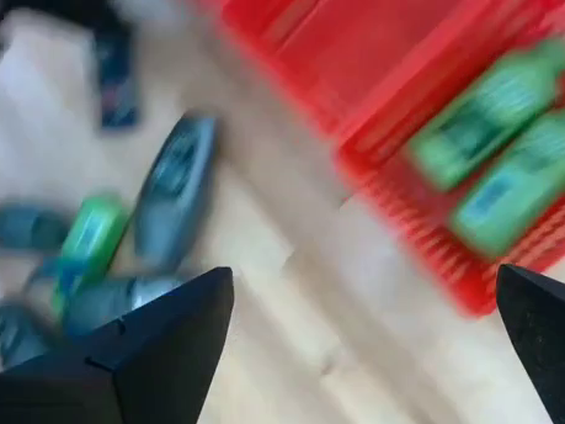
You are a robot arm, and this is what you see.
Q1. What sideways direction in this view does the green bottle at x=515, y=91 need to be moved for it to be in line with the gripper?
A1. Left

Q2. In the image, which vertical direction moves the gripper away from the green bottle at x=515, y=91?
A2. Down

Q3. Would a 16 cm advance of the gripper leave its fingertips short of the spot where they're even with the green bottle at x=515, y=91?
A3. No

